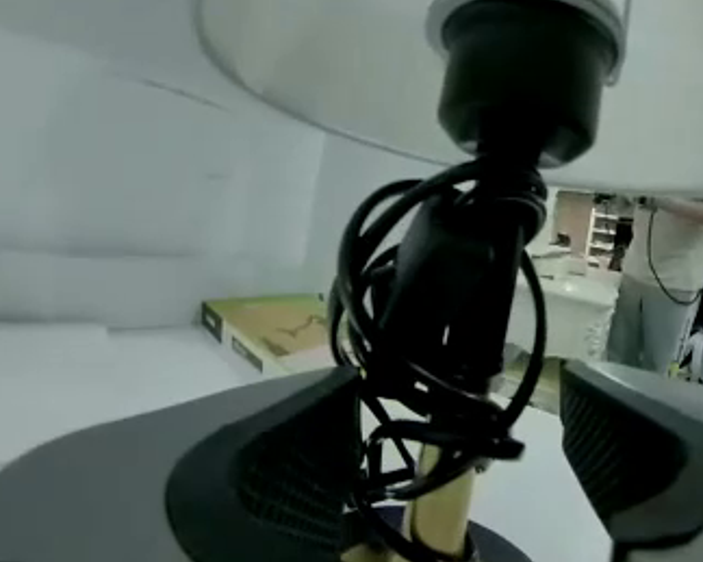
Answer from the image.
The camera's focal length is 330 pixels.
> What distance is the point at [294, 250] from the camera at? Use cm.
51.5 cm
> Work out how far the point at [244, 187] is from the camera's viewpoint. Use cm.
44.3 cm
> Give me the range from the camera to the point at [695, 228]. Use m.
0.752 m
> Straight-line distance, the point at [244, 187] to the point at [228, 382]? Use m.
0.251 m
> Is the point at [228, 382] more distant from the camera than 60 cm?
No
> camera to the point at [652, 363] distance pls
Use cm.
101.6 cm
